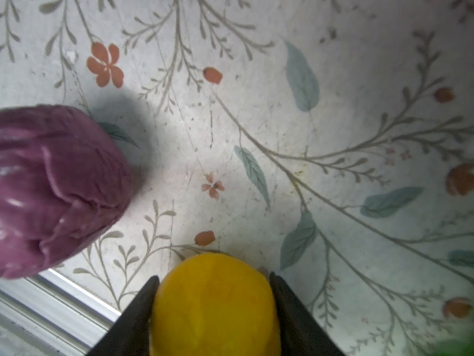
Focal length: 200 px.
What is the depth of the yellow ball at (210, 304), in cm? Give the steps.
Actual size ≈ 4.8 cm
Edge pixels: (153, 304), (275, 304)
Size in pixels = 275 − 153 = 122 px
Distance from the camera = focal length × actual size / size in pixels = 200 × 4.8 / 122 = 7.9 cm
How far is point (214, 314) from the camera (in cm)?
7.2
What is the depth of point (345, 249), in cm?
9.1
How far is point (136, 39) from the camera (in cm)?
8.4
